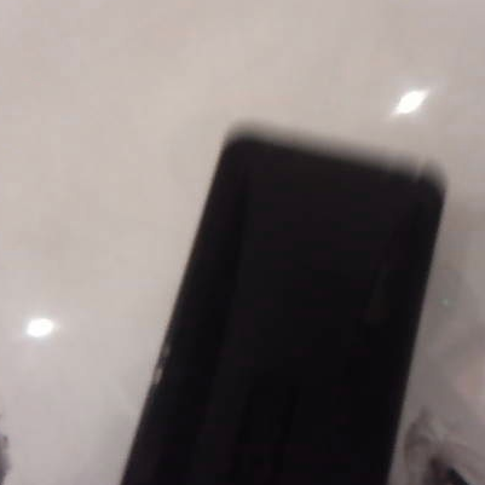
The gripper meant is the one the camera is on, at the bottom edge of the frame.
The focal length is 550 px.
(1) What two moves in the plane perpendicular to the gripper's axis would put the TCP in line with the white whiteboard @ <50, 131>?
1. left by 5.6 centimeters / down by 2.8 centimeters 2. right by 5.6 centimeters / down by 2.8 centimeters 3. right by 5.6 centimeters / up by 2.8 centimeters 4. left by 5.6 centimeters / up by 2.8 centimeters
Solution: 4
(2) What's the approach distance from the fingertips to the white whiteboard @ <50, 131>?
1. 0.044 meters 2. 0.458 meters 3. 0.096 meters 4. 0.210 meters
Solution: 3
